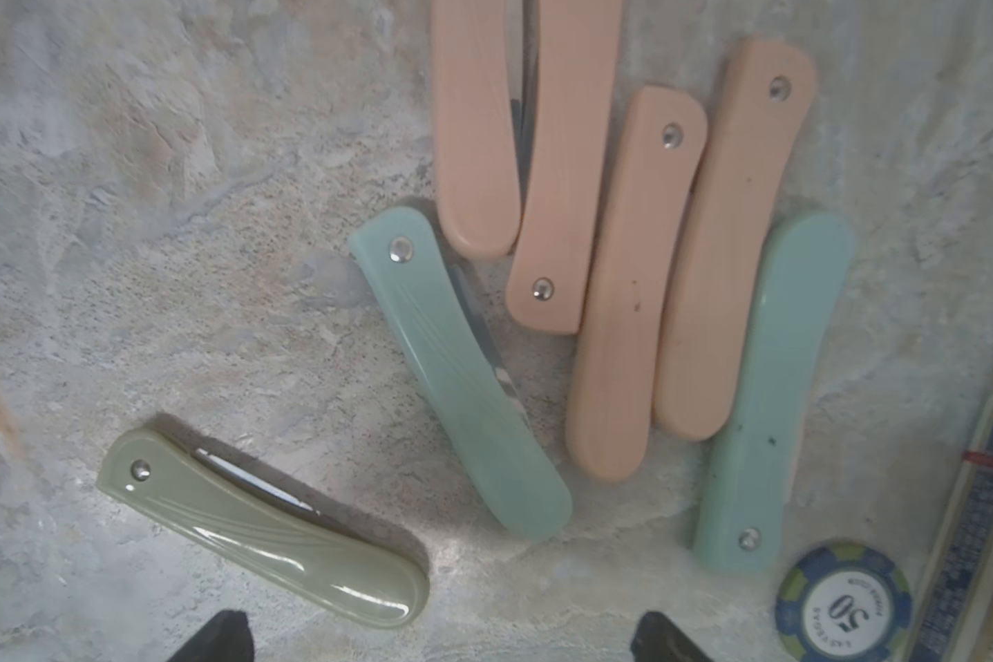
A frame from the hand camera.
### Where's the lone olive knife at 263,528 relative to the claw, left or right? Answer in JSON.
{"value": "left"}

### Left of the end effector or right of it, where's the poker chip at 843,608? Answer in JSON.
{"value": "right"}

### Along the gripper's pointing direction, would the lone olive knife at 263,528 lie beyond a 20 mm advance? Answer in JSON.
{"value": true}

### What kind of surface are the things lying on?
They are lying on a mottled grey and beige surface that looks like stone or tile.

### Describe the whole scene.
Four peach-handled folding knives are grouped at the top and centre right, with a mint green one on either side and an olive one off by itself at the lower left. A blue and yellow-green poker chip marked 50 sits at the lower right, beside a long, narrow item with dark blue patterning at the edge. Two dark tips, probably the gripper's, poke in along the bottom.

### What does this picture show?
It shows several folding knives with peach, mint green and olive handles, along with a poker chip, seen from above.

